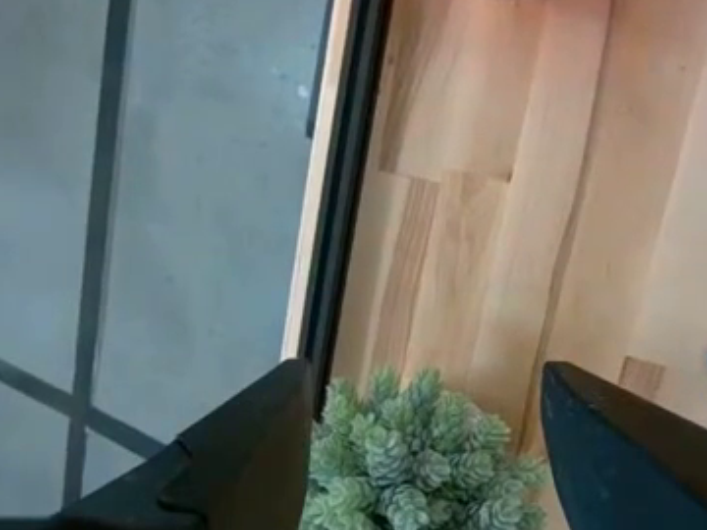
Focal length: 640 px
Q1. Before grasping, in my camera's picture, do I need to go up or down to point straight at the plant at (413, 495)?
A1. down

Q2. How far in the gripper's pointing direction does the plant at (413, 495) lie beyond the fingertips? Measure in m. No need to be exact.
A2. 0.15

